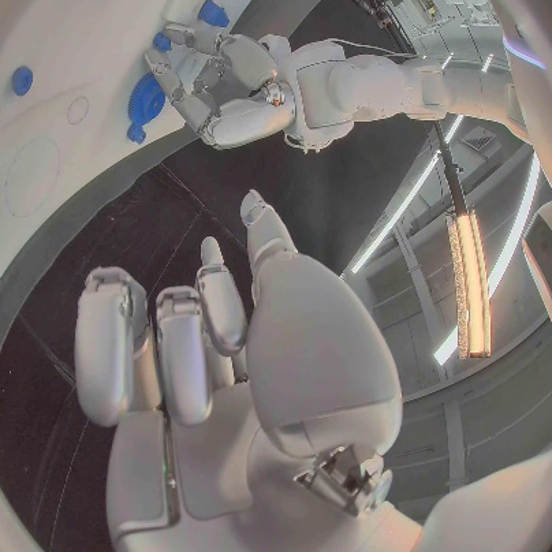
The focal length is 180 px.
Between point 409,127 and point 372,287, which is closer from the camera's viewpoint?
point 409,127

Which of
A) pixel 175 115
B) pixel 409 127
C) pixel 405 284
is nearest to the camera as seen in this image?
pixel 175 115

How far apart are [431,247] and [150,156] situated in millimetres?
3145

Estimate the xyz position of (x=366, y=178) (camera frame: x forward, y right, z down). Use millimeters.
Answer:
(928, 524, -442)

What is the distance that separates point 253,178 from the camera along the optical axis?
0.930 m

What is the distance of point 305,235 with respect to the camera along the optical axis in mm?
1155

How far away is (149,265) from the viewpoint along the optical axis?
2.240 feet

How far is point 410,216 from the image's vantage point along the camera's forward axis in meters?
2.680

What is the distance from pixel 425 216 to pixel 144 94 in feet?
12.331

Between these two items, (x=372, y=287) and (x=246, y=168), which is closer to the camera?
(x=246, y=168)

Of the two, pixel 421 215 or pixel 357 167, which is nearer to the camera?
pixel 357 167

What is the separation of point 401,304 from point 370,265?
713 millimetres

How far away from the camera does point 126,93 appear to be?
0.120 metres

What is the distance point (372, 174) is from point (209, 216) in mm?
983

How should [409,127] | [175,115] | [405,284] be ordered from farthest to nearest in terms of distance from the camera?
[405,284]
[409,127]
[175,115]

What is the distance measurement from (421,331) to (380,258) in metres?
1.097

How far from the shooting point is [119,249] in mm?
587

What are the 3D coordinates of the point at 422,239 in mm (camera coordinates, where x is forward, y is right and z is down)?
(2273, 2228, -421)

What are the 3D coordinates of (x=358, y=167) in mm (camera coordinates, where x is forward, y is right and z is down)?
(892, 460, -473)

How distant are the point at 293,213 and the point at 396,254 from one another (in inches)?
88.27

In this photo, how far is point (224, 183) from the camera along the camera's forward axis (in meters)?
0.940

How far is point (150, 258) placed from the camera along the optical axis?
69.5 centimetres

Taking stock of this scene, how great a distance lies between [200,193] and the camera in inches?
37.93
